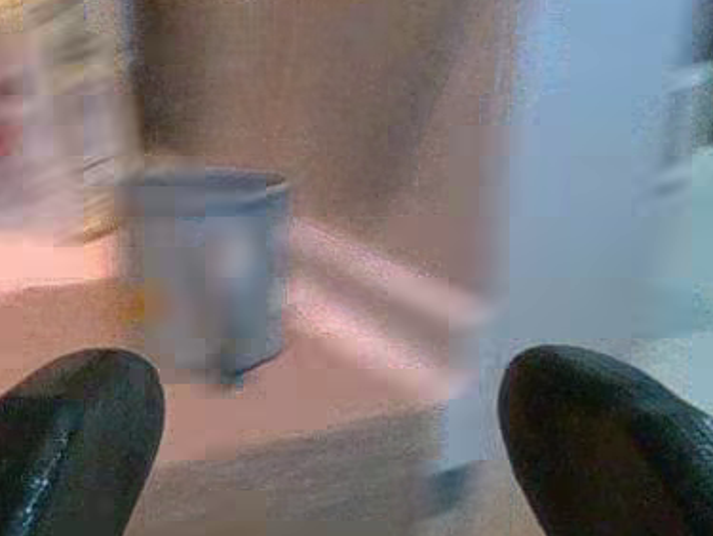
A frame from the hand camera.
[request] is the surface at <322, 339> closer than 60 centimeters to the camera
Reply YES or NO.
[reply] YES
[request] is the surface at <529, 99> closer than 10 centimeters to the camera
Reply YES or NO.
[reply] NO
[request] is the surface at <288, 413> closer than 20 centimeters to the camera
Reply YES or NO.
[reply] NO
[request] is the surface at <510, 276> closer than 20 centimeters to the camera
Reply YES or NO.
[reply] NO
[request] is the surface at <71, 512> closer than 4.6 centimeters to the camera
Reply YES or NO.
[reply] NO
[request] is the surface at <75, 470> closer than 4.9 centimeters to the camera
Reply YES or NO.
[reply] NO
